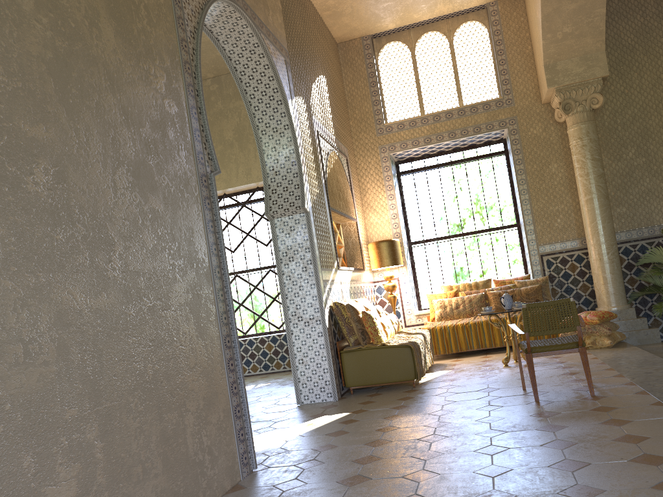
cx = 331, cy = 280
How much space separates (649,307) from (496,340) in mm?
3591

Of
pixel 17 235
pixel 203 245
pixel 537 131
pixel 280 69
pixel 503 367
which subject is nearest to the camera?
pixel 17 235

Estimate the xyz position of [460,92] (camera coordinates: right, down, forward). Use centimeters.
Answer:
(312, -455, 1385)

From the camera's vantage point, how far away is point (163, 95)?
5.32 meters

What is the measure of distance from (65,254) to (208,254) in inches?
80.0

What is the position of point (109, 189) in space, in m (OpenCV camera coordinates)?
(-1.66, -0.68, 4.28)

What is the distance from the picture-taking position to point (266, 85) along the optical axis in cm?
902

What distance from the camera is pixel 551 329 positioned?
278 inches

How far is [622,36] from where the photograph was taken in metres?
12.7

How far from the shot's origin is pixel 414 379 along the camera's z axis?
367 inches

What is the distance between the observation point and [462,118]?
44.6ft

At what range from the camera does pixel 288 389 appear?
37.4 ft

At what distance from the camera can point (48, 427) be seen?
11.0ft

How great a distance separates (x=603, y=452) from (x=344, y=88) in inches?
454

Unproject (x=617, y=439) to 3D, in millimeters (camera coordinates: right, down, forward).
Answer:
(2537, 1414, 5088)

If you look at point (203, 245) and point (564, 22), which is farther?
point (564, 22)

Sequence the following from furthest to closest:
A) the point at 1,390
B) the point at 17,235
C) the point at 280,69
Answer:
the point at 280,69
the point at 17,235
the point at 1,390

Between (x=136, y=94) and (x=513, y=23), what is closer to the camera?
(x=136, y=94)

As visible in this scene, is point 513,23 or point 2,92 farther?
point 513,23

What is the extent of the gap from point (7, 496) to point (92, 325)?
1.19 metres

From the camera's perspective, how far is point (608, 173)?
12.8 m

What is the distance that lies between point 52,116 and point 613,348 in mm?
9830

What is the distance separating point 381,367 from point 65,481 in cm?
648
